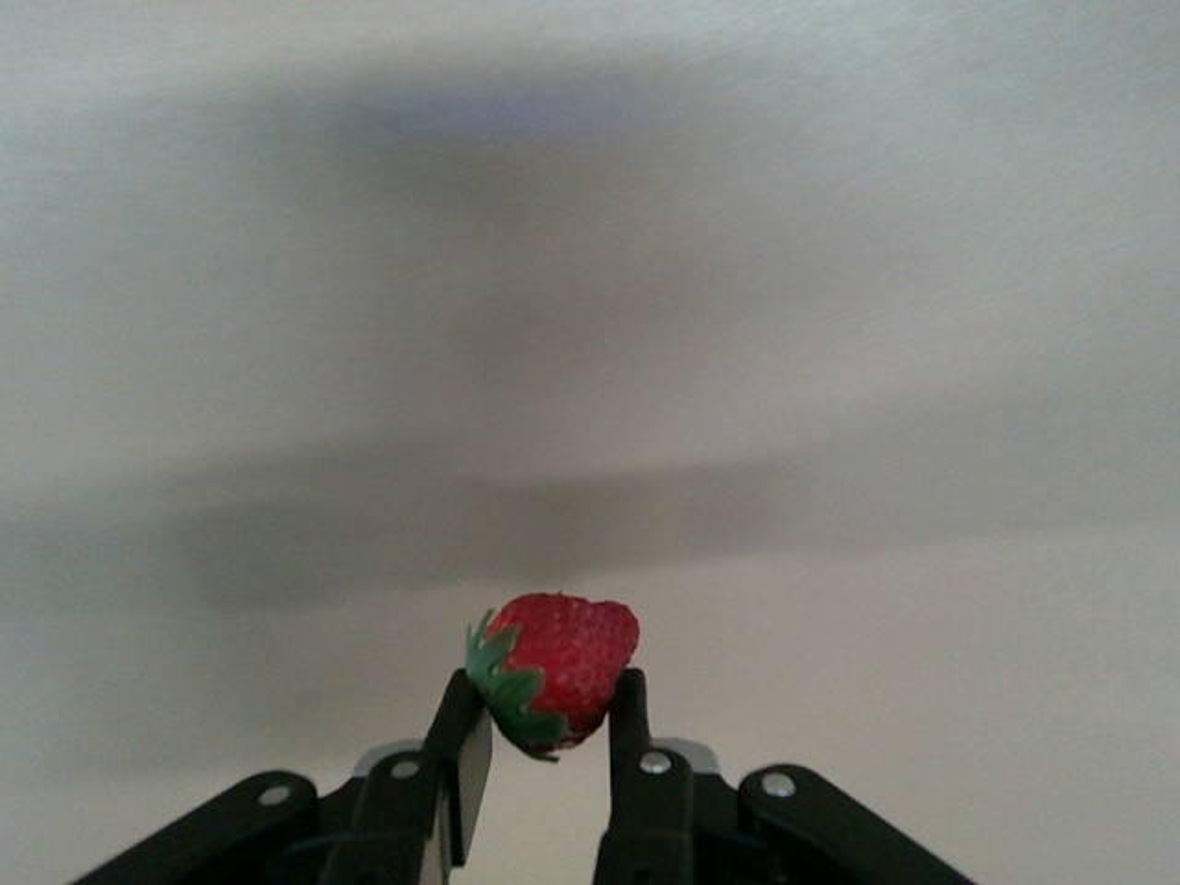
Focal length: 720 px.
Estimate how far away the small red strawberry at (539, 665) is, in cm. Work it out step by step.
Real span ≈ 3.2 cm
Endpoints: (507, 738), (571, 595)
Span in pixels = √((571 − 507)² + (738 − 595)²) = 157 px
Depth = focal length × real span ÷ span in pixels = 720 × 3.2 ÷ 157 = 14.7 cm
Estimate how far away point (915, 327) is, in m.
0.184
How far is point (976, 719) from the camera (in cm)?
25.0
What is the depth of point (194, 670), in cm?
25.8
